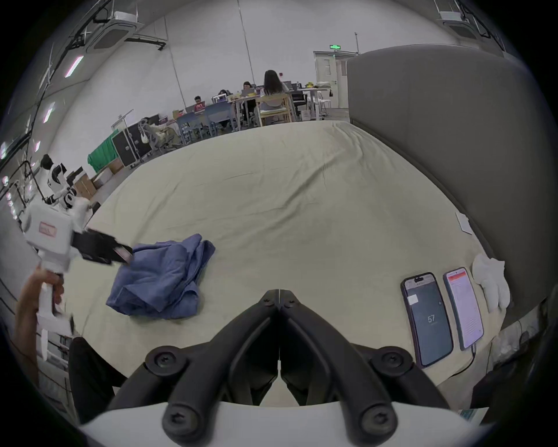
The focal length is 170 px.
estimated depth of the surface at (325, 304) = 0.236 metres
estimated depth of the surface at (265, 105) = 2.444 metres
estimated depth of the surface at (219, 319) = 0.237 metres
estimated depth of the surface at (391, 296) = 0.220 metres
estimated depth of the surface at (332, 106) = 4.898 metres
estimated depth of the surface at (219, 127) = 3.882 metres
